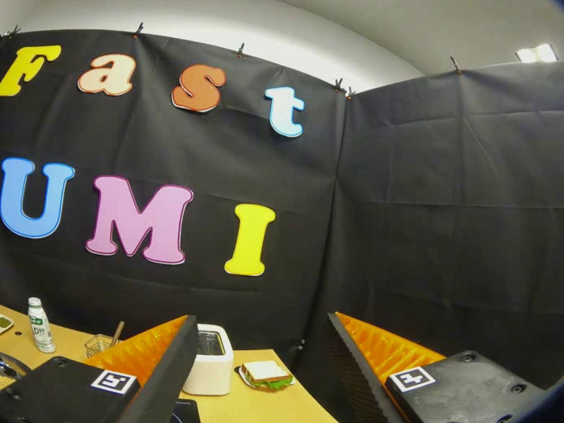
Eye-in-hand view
Is the distance from the camera to the spot at pixel 248,384 smaller than the distance from the camera to the spot at pixel 232,107? Reply YES or NO.
YES.
Check which of the spot at pixel 283,350 and the spot at pixel 264,19 is farther from the camera.
The spot at pixel 264,19.
If I'm looking through this camera, how far away is the spot at pixel 390,247?
99.3 cm.
How far into the scene is the spot at pixel 438,320, counting from the camera?
74.6 cm.
Depth reading at the spot at pixel 215,38?
113.4 cm.
How far from the spot at pixel 215,38 is the spot at pixel 390,247?
152.5 cm.
